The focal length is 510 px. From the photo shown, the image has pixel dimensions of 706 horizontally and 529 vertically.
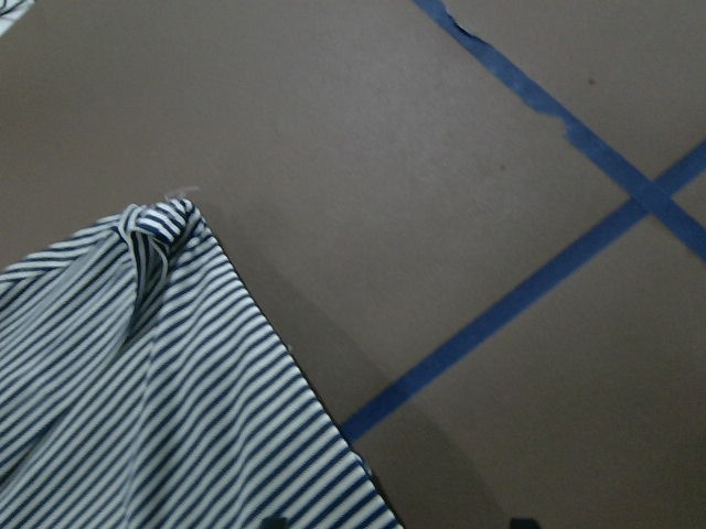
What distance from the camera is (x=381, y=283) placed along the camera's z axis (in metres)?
0.241

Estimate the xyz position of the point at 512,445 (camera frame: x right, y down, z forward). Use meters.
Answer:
(0.064, 0.074, 0.206)

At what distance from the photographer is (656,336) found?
19.9cm

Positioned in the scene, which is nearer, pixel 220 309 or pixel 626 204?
pixel 626 204

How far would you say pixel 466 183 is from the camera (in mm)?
240

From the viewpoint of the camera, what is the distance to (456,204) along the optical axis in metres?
0.239

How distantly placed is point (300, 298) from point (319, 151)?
7.9 centimetres

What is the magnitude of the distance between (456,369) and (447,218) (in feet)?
0.228

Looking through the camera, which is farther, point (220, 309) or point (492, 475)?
point (220, 309)

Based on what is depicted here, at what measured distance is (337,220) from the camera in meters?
0.257

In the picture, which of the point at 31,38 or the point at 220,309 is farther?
the point at 31,38

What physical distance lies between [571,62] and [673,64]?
0.042m

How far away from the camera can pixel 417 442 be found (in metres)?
0.218

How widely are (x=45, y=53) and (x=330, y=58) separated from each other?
0.749 ft

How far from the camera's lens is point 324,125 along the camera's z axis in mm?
274

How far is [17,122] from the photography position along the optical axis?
0.357m

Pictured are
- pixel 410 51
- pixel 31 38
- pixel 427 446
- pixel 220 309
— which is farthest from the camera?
pixel 31 38

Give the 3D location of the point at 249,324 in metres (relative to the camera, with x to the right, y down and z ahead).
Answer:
(-0.048, 0.028, 0.234)

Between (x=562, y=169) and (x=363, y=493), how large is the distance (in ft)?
0.526

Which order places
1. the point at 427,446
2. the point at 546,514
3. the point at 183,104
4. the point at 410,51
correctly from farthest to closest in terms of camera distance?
the point at 183,104
the point at 410,51
the point at 427,446
the point at 546,514

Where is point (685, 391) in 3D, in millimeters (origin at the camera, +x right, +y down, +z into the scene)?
(125, 49, 191)

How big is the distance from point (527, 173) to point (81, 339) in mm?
247

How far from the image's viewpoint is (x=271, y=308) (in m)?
0.257
